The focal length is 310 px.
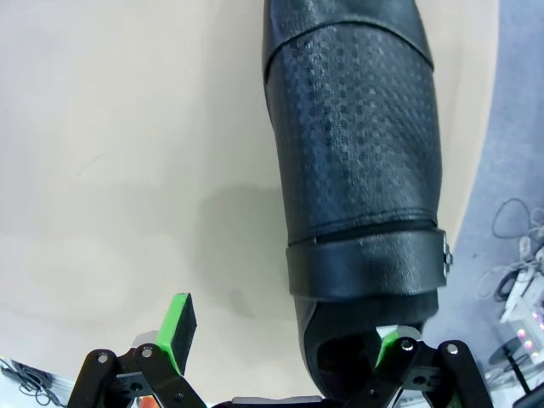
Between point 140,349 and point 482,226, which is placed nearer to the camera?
point 140,349

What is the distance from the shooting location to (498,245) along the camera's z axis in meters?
1.32

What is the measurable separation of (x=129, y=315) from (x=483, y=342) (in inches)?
98.32

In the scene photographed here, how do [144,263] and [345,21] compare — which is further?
[144,263]

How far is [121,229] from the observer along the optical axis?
19.9 cm

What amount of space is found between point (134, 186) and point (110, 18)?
105 mm

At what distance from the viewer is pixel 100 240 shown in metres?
0.20

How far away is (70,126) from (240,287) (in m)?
0.17

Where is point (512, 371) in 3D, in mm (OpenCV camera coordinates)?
(2308, 1537, 2001)

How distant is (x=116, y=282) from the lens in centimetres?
22.6

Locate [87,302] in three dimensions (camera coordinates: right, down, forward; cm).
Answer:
(-17.0, 8.4, 24.0)

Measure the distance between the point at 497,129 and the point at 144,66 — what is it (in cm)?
136.2

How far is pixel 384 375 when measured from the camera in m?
0.08

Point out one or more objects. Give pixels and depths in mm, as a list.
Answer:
- shoe [353,162]: 109 mm

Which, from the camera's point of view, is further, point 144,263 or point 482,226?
point 482,226

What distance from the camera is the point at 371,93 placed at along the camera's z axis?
0.354 ft

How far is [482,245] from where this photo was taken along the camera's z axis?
51.77 inches

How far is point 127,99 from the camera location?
0.509ft
